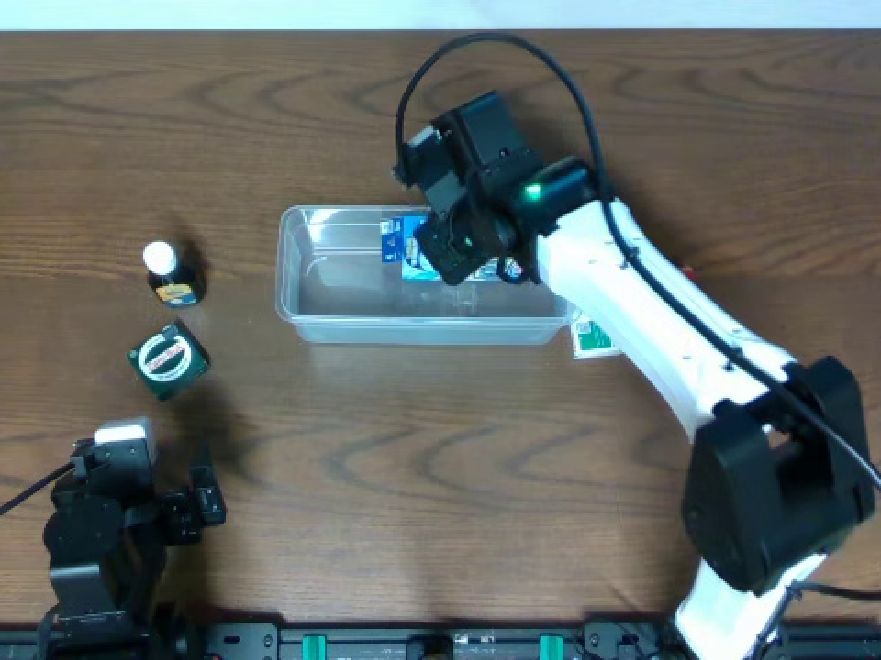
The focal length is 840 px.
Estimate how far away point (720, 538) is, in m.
0.49
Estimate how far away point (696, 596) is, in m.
0.63
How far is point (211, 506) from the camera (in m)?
0.75
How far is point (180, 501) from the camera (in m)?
0.71
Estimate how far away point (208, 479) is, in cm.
73.6
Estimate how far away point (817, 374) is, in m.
0.46
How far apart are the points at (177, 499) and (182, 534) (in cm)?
4.6
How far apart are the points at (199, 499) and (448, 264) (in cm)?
30.6
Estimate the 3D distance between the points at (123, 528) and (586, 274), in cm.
37.1
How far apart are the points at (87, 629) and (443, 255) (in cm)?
42.1
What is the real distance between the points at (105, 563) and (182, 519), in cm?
14.0
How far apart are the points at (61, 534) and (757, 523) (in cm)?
45.7
